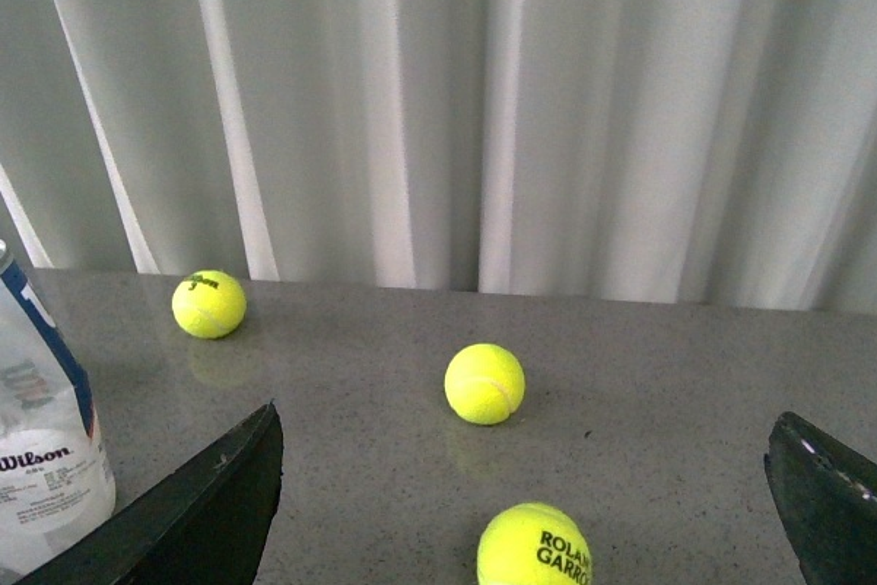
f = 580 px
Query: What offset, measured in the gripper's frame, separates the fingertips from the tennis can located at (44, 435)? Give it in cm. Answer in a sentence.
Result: That's 24.4 cm left, 15.9 cm down and 16.2 cm forward.
